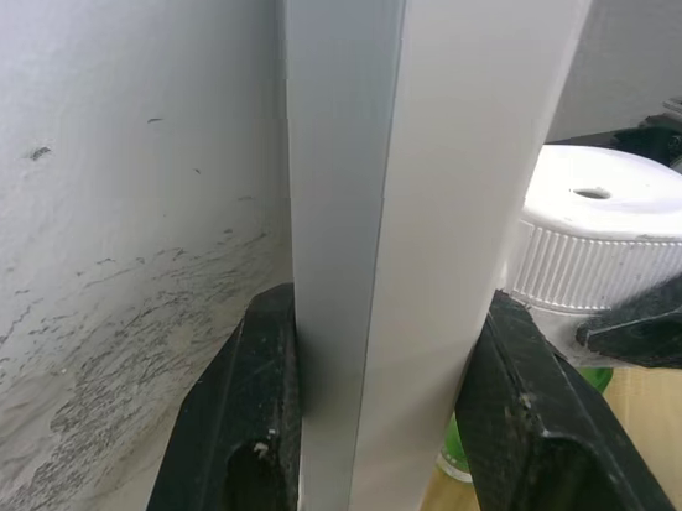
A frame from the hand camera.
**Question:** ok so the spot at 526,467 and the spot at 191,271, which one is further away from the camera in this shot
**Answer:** the spot at 191,271

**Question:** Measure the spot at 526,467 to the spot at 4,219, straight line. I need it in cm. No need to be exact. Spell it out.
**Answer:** seven centimetres

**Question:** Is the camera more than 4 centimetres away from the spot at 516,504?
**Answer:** yes

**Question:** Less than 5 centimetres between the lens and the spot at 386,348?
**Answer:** no

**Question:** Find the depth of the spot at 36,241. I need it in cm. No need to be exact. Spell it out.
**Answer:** seven centimetres

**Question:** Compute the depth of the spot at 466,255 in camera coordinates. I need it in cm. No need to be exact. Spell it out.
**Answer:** six centimetres

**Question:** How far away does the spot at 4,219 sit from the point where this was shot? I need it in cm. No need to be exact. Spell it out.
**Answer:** six centimetres

